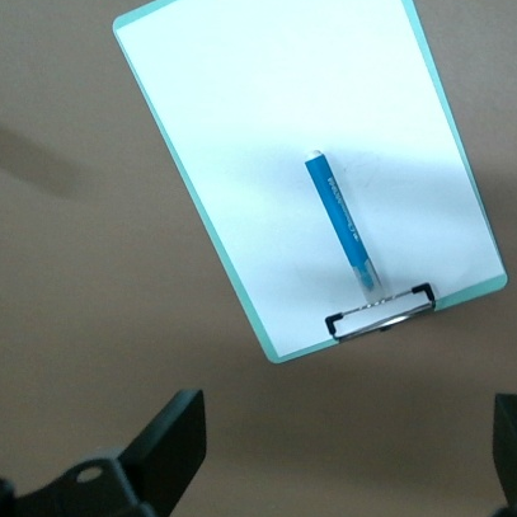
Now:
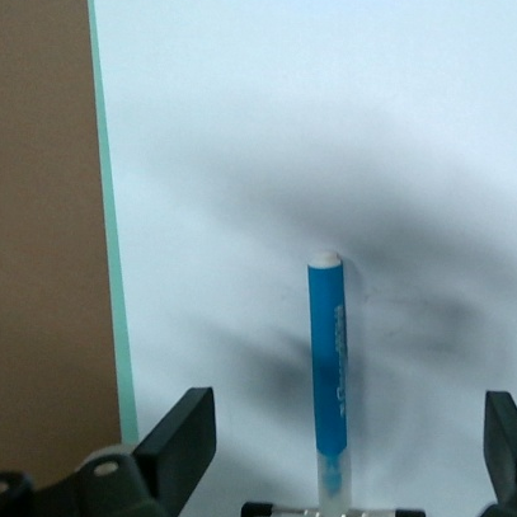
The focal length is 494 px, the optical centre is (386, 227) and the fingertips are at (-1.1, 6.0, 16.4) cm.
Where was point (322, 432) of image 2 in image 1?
[349, 253]
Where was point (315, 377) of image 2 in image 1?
[334, 225]
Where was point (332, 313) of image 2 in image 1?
[326, 182]
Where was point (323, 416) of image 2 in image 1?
[346, 244]
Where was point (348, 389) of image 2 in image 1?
[356, 227]
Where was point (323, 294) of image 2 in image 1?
[317, 172]
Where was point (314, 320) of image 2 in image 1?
[319, 191]
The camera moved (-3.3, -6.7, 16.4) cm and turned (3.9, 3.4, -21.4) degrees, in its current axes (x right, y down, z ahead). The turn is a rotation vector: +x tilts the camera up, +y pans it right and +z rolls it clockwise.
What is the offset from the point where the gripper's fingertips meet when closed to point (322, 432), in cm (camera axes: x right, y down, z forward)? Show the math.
Match in image 1: (349, 253)
Lens distortion: small
With the camera's turn undone = (349, 253) rotated by (-3.9, -3.4, 21.4) degrees = (306, 265)
Parallax in y = 265 - 432 = -167 px
Pixels from centre = 265 - 227 = 38 px
Depth = (focal length * move down - pixels from centre * move ahead) / parallax = (494 * (-6.7) - 38 * 16.4) / (-167) = (-3309.8 - 623.2) / (-167) = -3933 / (-167) = 23.6 cm
Right of the camera ≈ -3.1 cm
Down from the camera ≈ 9.9 cm
From the fingertips = (right, down, depth) - fingertips = (-3.1, 9.9, 23.6) - (-1.1, 6.0, 16.4) = (-2.0, 3.9, 7.2) cm
Would the fingertips close on that exact spot? no
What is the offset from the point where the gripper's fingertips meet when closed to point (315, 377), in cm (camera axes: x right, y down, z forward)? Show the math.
Match in image 1: (334, 225)
Lens distortion: small
With the camera's turn undone = (334, 225) rotated by (-3.9, -3.4, 21.4) degrees = (303, 234)
Parallax in y = 234 - 377 = -143 px
Pixels from centre = 234 - 227 = 7 px
Depth = (focal length * move down - pixels from centre * move ahead) / parallax = (494 * (-6.7) - 7 * 16.4) / (-143) = (-3309.8 - 114.8) / (-143) = -3424.6 / (-143) = 23.9 cm
Right of the camera = (x - centre x) * depth / focal length = (315 - 386) * 23.9 / 494 = -3.4 cm
Down from the camera = (y - centre y) * depth / focal length = (377 - 227) * 23.9 / 494 = 7.3 cm
From the fingertips = (right, down, depth) - fingertips = (-3.4, 7.3, 23.9) - (-1.1, 6.0, 16.4) = (-2.3, 1.3, 7.5) cm
Would the fingertips close on that exact spot? no
